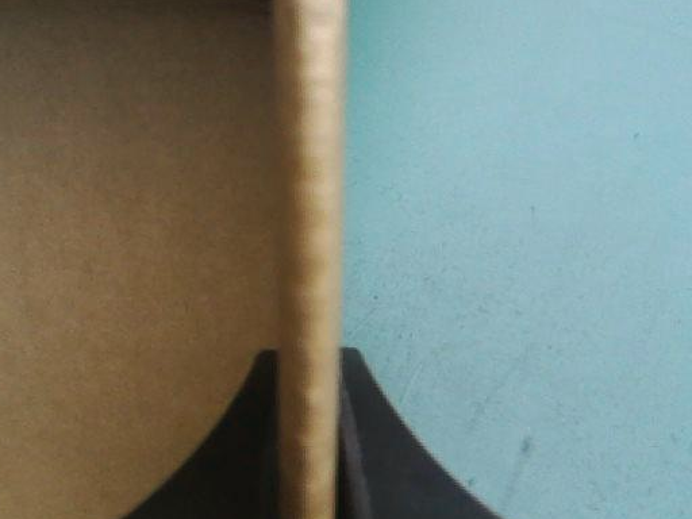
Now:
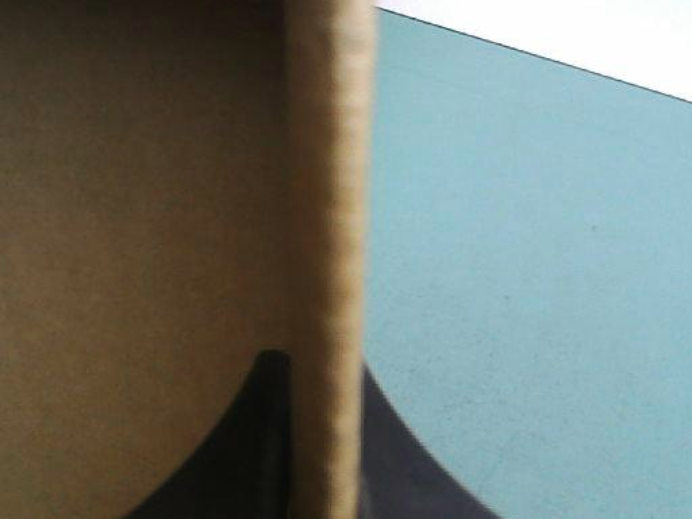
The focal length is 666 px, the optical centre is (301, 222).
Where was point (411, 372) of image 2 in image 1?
[425, 281]
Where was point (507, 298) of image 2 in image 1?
[533, 209]
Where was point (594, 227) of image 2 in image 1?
[636, 136]
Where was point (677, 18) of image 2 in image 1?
out of view
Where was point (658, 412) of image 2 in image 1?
[690, 330]
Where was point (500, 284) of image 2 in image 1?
[527, 195]
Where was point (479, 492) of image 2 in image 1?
[487, 401]
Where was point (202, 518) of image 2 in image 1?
on the gripper
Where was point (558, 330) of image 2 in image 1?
[587, 243]
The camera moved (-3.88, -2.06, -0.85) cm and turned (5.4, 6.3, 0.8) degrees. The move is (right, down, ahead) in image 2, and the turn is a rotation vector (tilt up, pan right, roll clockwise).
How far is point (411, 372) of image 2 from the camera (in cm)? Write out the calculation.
Same point in image 1: (425, 281)
Lens distortion: small
Corrected for the turn = (425, 281) rotated by (-5.4, -6.3, -0.8) degrees = (353, 342)
Parallax in x = 353 − 411 = -58 px
Pixels from centre = 353 − 301 = 52 px
Depth = (focal length × move right − pixels from centre × move ahead) / parallax = (666 × (-3.88) − 52 × (-0.85)) / (-58) = (-2584.08 − (-44.2)) / (-58) = -2539.88 / (-58) = 43.8 cm
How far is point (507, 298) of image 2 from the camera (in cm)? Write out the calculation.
Same point in image 1: (533, 209)
Lens distortion: small
Corrected for the turn = (533, 209) rotated by (-5.4, -6.3, -0.8) degrees = (454, 269)
Parallax in x = 454 − 507 = -53 px
Pixels from centre = 454 − 301 = 153 px
Depth = (focal length × move right − pixels from centre × move ahead) / parallax = (666 × (-3.88) − 153 × (-0.85)) / (-53) = (-2584.08 − (-130.05)) / (-53) = -2454.03 / (-53) = 46.3 cm
